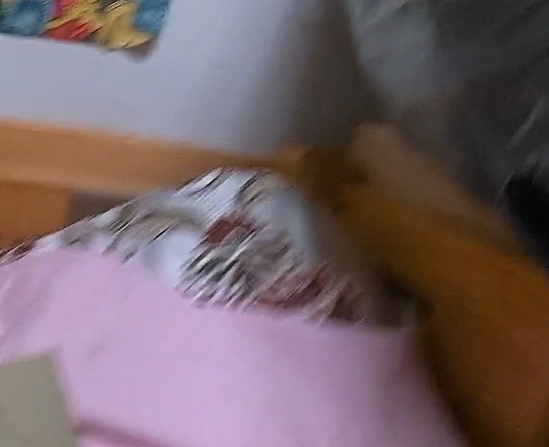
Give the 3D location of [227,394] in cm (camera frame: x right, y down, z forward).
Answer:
(-2.4, 8.4, 23.5)

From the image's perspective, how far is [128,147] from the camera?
44.9 cm

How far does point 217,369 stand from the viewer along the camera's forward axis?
0.806ft

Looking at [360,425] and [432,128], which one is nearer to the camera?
[360,425]

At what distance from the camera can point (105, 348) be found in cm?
24.6

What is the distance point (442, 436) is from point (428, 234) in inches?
6.34

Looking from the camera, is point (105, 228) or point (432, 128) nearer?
point (432, 128)

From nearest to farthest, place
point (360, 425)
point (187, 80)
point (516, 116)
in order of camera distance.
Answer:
point (516, 116), point (360, 425), point (187, 80)

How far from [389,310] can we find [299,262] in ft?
0.240

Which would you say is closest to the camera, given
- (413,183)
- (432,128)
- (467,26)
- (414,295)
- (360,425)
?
(467,26)

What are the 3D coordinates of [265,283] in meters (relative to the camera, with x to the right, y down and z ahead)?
(-0.005, 0.037, 0.308)

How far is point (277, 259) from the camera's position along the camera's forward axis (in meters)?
0.324

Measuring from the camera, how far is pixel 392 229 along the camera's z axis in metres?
0.406

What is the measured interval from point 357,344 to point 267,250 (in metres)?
0.088

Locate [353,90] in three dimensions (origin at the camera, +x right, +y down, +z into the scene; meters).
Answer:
(0.092, -0.166, 0.587)

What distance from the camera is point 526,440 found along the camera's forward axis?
246 mm

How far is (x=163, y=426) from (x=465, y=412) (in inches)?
7.75

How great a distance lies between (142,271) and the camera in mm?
303

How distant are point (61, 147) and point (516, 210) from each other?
0.381 metres

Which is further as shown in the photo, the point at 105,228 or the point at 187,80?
the point at 187,80

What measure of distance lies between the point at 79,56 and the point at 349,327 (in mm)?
398

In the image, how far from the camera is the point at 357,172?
518 mm

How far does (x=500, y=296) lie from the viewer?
285 millimetres
